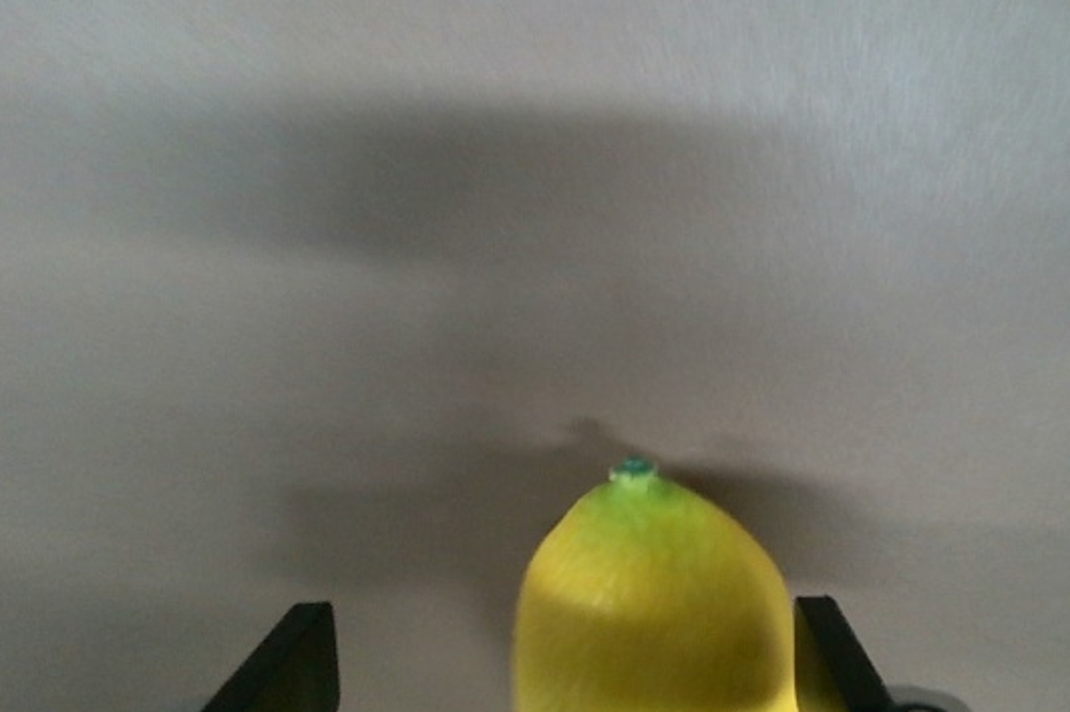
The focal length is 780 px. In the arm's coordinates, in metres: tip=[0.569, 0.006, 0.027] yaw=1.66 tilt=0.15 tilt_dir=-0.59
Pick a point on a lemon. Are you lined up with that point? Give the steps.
Lemon: at (656, 692)
Where the gripper would land: (566, 608)
Error right in the picture ≈ 0.020 m
Error up in the picture ≈ -0.001 m
Picture right, in the arm's axes = (cos(yaw), sin(yaw)) = (cos(1.66), sin(1.66)) = (-0.089, 0.996)
Picture up, in the arm's axes = (-sin(yaw), cos(yaw)) = (-0.996, -0.089)
Move = error right × picture right + error up × picture up = 0.020 × (-0.089, 0.996) + (-0.001) × (-0.996, -0.089) = (-0.001, 0.020) m
New position = tip + move = (0.569, 0.006) + (-0.001, 0.020) = (0.568, 0.026) m
Distance to move = √((-0.001)² + 0.020²) = 0.02002 m
Lined up (within 0.02 m)? 0.02002 ≥ 0.02, so no
